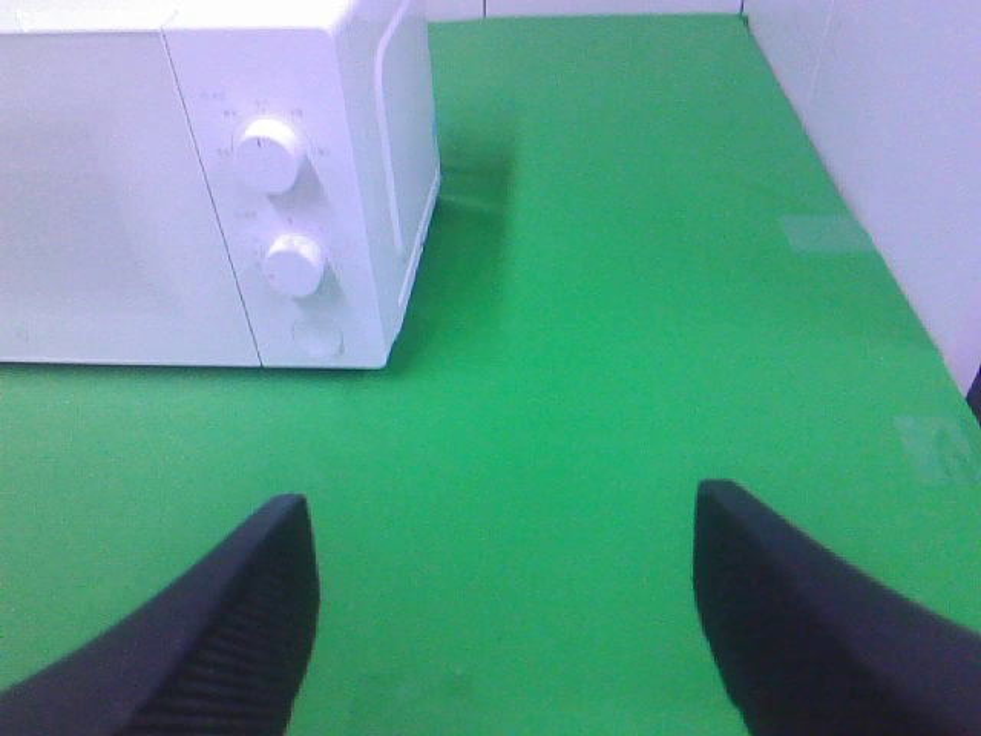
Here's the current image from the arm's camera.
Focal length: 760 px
Whether the microwave seen at (x=201, y=184) is to the gripper's right. (yes/no)
no

Quick check: fingertips to the microwave seen at (x=201, y=184), along the approach axis, how far? Tell me briefly.
I'd say 14.7 inches.

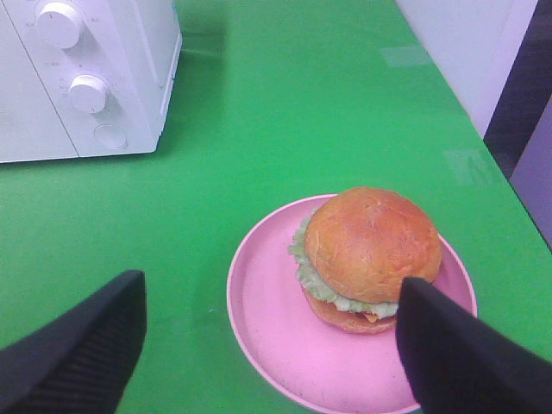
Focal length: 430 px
Whether the burger seen at (x=371, y=250) is to the gripper's right. (yes/no)
yes

Quick check: fingertips to the burger seen at (x=371, y=250), along the approach axis, how far? Tell me briefly.
I'd say 6.8 inches.

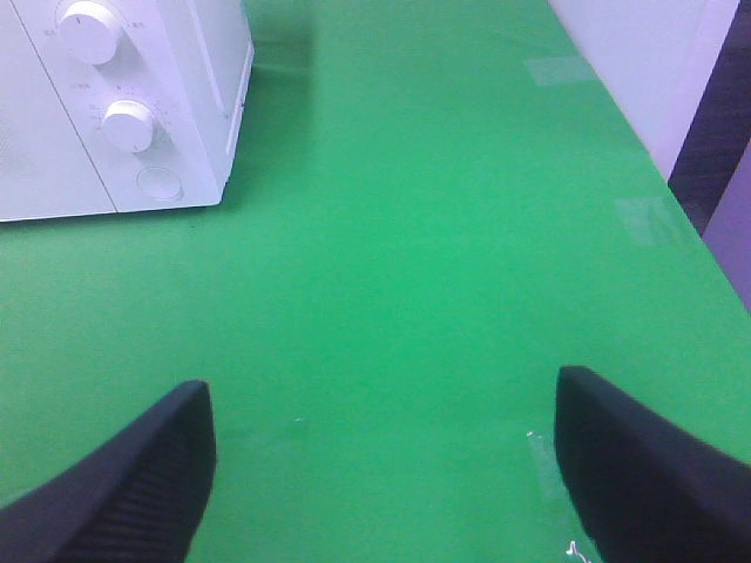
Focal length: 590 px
Whether the microwave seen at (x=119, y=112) is to the gripper's right. (yes/no)
no

Quick check: fingertips to the microwave, along the approach axis, how far? Tell me briefly.
I'd say 13.8 inches.

